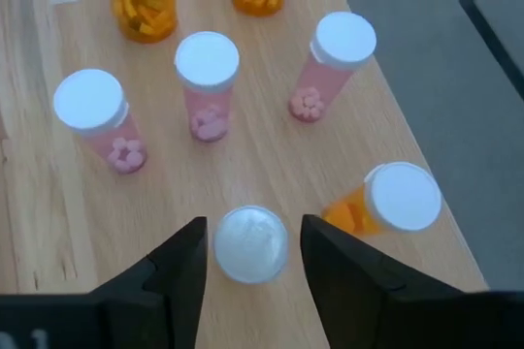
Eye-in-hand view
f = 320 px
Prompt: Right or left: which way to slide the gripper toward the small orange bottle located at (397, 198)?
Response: The answer is right.

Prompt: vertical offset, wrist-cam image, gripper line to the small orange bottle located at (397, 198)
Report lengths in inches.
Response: Just 0.3 inches up.

